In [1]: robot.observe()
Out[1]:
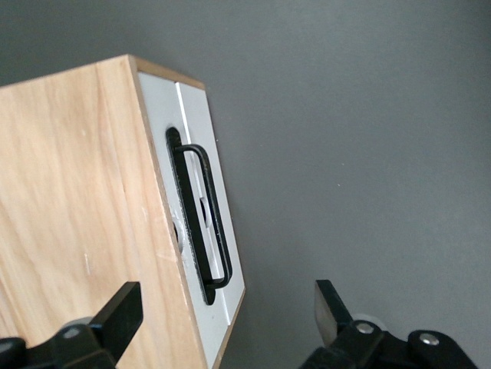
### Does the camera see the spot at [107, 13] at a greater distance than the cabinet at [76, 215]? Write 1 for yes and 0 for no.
1

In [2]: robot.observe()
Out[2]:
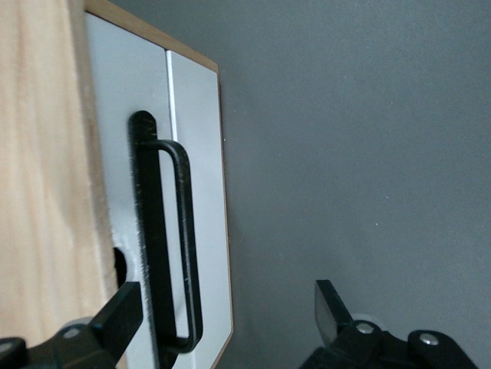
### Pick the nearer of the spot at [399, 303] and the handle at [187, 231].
the handle at [187, 231]

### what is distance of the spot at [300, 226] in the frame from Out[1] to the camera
around 18.7 inches

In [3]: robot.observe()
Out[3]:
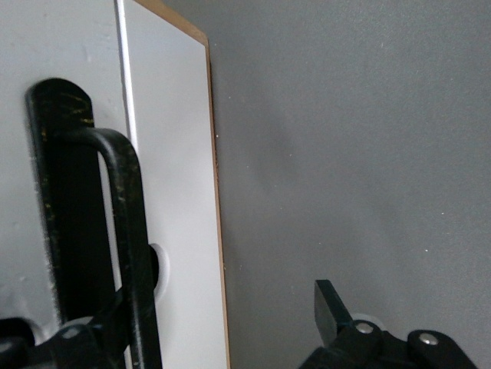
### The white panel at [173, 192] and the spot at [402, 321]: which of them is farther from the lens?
the spot at [402, 321]

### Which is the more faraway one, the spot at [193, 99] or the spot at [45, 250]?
the spot at [193, 99]

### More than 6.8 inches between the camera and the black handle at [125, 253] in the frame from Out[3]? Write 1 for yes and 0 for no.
0

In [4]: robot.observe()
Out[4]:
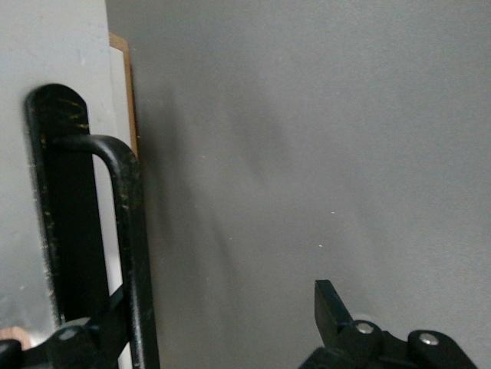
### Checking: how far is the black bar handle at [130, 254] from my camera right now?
around 4.7 inches

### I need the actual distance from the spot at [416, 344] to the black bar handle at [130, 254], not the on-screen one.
around 4.2 inches

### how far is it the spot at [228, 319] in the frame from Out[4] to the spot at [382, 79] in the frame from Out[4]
around 10.3 inches

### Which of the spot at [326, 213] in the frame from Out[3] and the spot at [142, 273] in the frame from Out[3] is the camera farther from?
the spot at [326, 213] in the frame from Out[3]

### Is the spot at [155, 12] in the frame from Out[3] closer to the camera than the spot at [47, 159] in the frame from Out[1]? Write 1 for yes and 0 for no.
1

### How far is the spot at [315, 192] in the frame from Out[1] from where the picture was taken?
around 18.1 inches

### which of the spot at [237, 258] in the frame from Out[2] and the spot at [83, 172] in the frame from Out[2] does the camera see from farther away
the spot at [237, 258] in the frame from Out[2]

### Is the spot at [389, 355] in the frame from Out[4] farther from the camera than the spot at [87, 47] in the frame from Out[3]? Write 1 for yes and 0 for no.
0

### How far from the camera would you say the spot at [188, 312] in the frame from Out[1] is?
around 11.6 inches

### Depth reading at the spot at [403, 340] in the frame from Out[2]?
around 4.1 inches

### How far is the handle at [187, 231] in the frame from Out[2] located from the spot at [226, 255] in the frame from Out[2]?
around 6.9 inches

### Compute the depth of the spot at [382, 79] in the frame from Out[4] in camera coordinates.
around 9.1 inches

